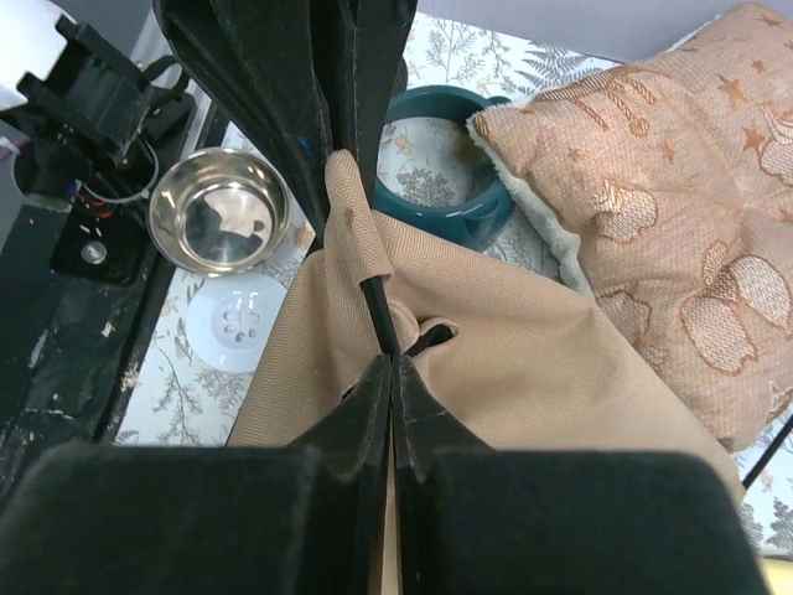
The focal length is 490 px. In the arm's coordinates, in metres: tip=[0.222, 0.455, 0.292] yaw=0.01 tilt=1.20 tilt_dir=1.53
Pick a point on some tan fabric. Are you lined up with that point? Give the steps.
Tan fabric: pixel (659, 158)
Spot straight below the gripper: (355, 428)
Error right in the picture: about 0.223 m
Error up in the picture: about 0.195 m
Picture right, in the arm's axes = (cos(yaw), sin(yaw)) = (cos(0.01), sin(0.01)) = (1.000, 0.010)
Picture up, in the arm's axes = (-sin(yaw), cos(yaw)) = (-0.010, 1.000)
Move = error right * picture right + error up * picture up = 0.223 * (1.000, 0.010) + 0.195 * (-0.010, 1.000) = (0.221, 0.197) m
Target = tip + move = (0.222, 0.455) + (0.221, 0.197) = (0.443, 0.652) m
Distance to move = sqrt(0.221^2 + 0.197^2) = 0.296 m
Lined up (within 0.02 m)? 0.296 >= 0.02, so no
